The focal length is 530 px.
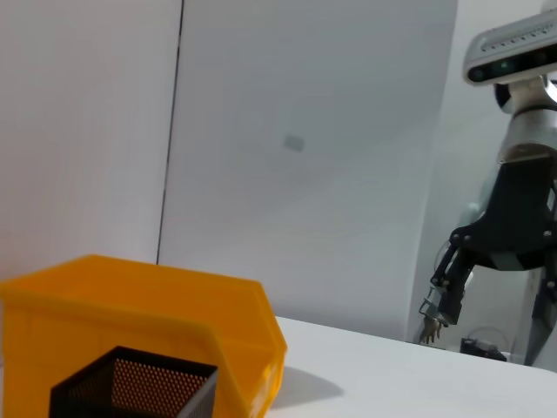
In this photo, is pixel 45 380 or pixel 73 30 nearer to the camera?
pixel 45 380

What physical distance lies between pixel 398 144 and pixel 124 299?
44.7 cm

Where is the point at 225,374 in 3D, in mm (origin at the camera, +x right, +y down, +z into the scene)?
(-33, 115, 374)

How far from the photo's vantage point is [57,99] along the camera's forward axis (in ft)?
1.845

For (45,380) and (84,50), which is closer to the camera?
(45,380)

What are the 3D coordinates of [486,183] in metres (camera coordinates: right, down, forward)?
(0.807, -0.105, 2.015)

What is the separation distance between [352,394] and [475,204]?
1.655 metres

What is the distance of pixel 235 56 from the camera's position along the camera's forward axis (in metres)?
0.802

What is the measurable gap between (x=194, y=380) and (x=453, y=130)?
2.562 meters

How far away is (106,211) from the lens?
0.689 m

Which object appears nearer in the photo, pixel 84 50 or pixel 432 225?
pixel 84 50

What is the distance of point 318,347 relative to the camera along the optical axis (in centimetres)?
68.0

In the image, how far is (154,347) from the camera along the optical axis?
388 millimetres

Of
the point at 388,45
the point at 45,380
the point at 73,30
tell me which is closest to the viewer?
the point at 45,380

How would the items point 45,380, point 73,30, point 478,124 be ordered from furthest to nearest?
point 478,124
point 73,30
point 45,380

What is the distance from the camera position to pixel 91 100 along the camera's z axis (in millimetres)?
622

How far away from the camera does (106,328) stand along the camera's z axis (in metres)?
0.393

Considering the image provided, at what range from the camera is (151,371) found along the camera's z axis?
0.342 meters

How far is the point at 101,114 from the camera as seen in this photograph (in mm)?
646

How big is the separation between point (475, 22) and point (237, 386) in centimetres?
260.8

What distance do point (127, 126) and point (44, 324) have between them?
362mm

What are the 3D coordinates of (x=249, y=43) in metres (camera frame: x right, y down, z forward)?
(-0.035, -0.252, 0.797)

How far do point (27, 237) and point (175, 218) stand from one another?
0.308m
